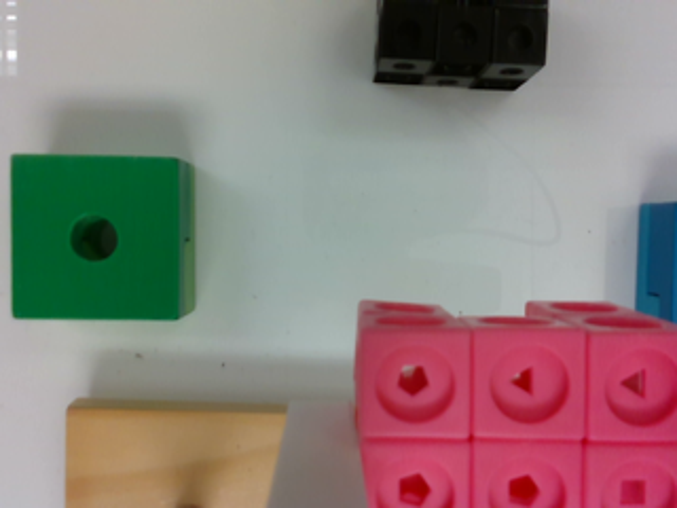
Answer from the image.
Prompt: From this vantage point, how far off is the surface at (238, 68) in millimeters? Just the number.
Response: 254

Prompt: Guess how far the surface at (297, 159) is from the lens. (in millimeters) Just the number.
Response: 255

Prompt: Figure out whether the surface at (445, 32) or the surface at (259, 159) is nearer the camera.
Response: surface at (445, 32)

Prompt: The surface at (238, 233) closer than 600 millimeters to the lens? Write 1 for yes and 0 for no.
Response: 1

Prompt: Work out how far the surface at (238, 68) is from the surface at (140, 259). (in millimeters) Just the number.
Response: 84

